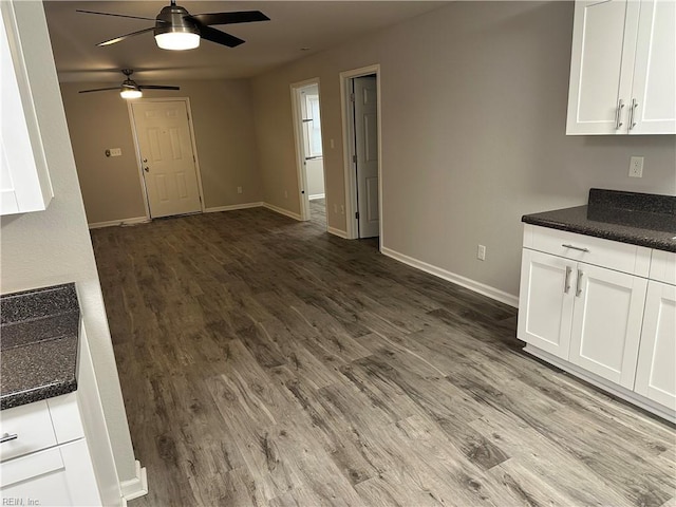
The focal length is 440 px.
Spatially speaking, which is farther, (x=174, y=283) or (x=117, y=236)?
(x=117, y=236)

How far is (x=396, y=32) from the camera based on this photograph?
4.18m

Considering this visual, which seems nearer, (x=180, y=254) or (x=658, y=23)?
(x=658, y=23)

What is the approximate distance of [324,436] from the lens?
2.13m

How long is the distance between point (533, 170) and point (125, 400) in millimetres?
3047

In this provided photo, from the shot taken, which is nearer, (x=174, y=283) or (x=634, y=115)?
(x=634, y=115)

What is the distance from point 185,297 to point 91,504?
292cm

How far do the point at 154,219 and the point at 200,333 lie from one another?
5.23 m

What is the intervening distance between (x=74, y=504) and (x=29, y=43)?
4.45 ft

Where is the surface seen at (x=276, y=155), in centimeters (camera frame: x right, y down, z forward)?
(-108, -171, 767)

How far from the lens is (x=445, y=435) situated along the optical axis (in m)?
2.09

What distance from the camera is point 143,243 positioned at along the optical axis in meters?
6.15

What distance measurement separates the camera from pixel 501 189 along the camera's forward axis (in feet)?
11.2

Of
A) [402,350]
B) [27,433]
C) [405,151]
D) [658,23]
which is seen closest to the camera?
[27,433]

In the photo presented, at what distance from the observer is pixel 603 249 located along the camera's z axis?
2.18m

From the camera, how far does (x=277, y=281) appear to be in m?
4.34

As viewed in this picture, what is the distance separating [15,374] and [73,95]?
724 centimetres

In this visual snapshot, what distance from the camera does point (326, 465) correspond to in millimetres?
1945

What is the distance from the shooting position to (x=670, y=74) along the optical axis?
2.02m

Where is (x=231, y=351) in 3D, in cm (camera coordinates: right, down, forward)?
(-73, 67, 301)

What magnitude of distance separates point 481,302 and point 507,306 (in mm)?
205

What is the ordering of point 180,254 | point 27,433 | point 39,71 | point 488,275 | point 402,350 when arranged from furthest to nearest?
1. point 180,254
2. point 488,275
3. point 402,350
4. point 39,71
5. point 27,433

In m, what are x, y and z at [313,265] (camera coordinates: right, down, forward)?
(-0.27, 0.13, 4.77)
